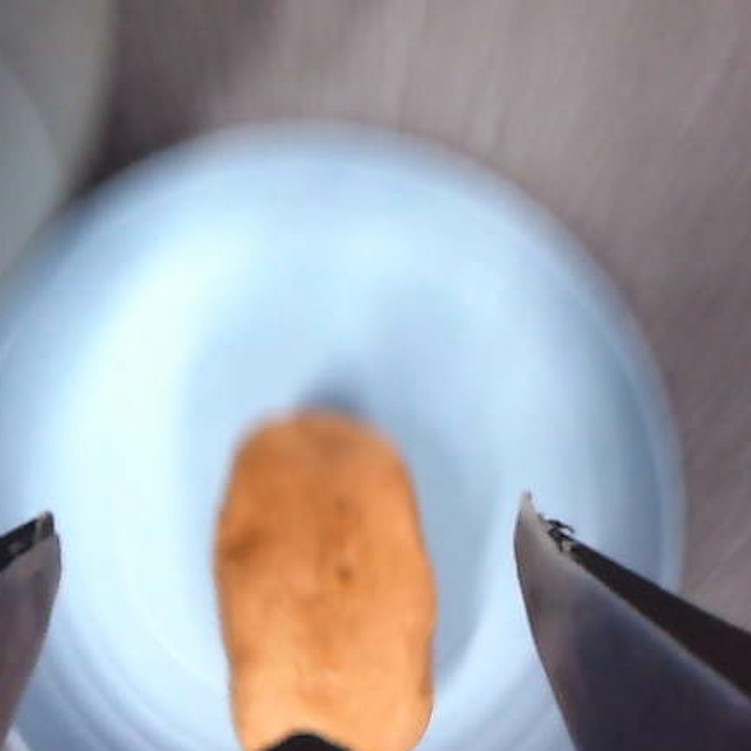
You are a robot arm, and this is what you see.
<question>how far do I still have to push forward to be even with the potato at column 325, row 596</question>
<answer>The approach-axis offset between the TCP and the potato at column 325, row 596 is 3.1 cm.</answer>
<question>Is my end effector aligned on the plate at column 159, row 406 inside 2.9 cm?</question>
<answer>nope</answer>
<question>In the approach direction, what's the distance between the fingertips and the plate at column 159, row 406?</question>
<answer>The plate at column 159, row 406 lies ahead of the gripper tips, along the gripper axis, by 10.3 cm.</answer>
